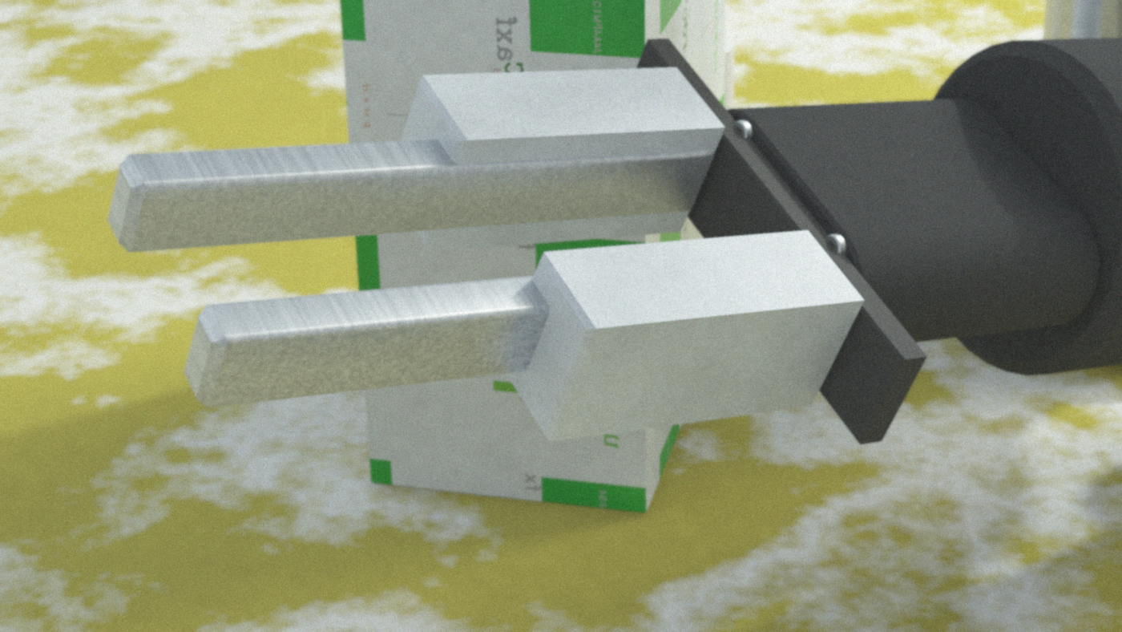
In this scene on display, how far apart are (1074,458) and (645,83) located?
17.5 centimetres

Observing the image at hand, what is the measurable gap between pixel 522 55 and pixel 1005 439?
162 mm

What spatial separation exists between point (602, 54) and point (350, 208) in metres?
0.101

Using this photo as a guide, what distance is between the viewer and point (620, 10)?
0.455 meters

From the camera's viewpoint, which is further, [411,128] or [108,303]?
[108,303]

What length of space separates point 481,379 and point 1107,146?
0.156 m

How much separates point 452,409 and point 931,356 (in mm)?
142

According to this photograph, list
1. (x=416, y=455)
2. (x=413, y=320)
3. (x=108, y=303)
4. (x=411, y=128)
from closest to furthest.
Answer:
(x=413, y=320) → (x=411, y=128) → (x=416, y=455) → (x=108, y=303)

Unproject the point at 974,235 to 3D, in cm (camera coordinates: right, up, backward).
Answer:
(7.7, 1.5, -40.7)

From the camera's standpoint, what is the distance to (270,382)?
1.115 ft

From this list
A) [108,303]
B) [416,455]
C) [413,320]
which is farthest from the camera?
[108,303]

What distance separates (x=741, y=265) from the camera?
37.6 centimetres

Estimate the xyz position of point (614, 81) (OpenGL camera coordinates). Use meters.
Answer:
(0.010, 0.044, -0.410)

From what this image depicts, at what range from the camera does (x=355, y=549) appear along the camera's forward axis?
0.495m

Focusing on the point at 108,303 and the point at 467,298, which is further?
the point at 108,303

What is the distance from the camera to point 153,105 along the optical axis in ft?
2.503

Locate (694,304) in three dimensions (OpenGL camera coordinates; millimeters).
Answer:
(22, 2, -363)

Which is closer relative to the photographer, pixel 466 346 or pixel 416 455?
pixel 466 346

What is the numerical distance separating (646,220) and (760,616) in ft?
0.328

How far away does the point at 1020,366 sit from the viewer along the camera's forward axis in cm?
44.5

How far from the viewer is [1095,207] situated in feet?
1.387

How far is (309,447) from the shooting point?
21.18 inches

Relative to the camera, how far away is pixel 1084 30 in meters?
0.550
